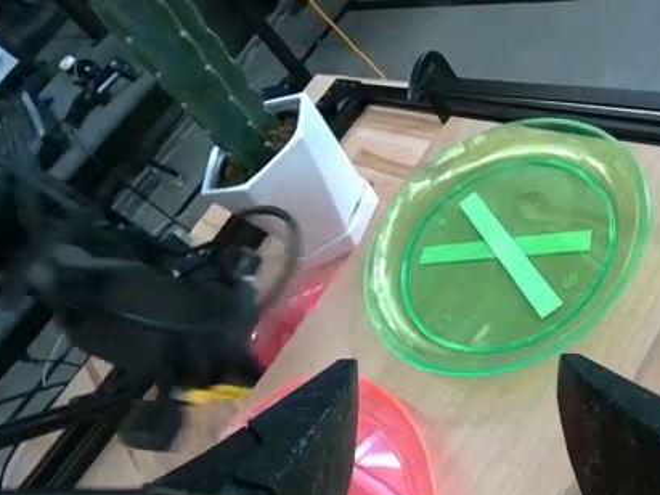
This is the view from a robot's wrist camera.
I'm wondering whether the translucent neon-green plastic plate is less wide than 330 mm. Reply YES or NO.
YES.

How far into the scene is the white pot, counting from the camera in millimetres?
512 mm.

